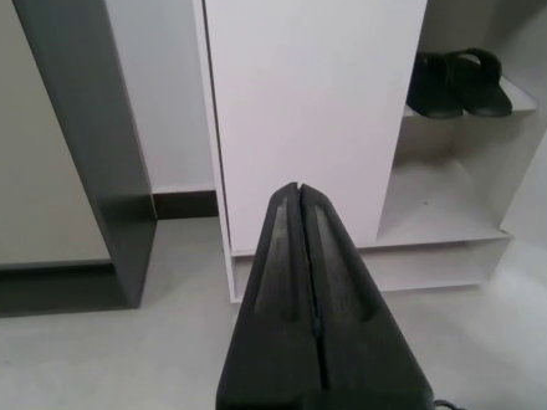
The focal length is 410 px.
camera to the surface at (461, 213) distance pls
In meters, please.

0.762

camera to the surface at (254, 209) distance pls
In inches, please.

24.5

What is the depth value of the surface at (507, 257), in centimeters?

81.5

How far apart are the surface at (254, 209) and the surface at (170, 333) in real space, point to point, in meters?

0.296

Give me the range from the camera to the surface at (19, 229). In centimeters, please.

60.9

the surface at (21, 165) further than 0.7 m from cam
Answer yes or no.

no

